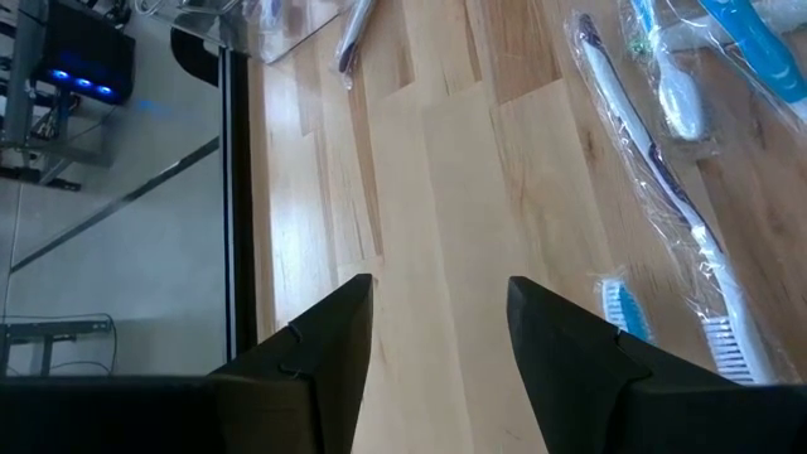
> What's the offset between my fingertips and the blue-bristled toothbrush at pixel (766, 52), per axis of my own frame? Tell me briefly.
13.3 cm right, 6.7 cm up and 8.0 cm forward from the fingertips.
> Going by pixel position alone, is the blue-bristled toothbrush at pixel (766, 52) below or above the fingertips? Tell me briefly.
The blue-bristled toothbrush at pixel (766, 52) appears above the fingertips in the camera image.
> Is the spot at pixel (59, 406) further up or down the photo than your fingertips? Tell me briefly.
In the photo, the spot at pixel (59, 406) appears further down.
